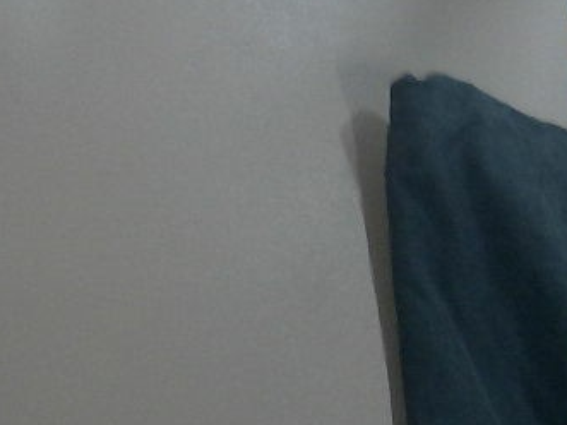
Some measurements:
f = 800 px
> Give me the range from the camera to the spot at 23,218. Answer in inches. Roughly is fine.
13
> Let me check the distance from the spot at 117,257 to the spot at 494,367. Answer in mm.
183
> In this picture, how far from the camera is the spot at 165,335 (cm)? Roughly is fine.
34
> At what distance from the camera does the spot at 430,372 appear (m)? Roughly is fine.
0.37
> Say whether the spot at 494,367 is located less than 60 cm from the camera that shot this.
Yes.
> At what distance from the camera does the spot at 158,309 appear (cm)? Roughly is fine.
34
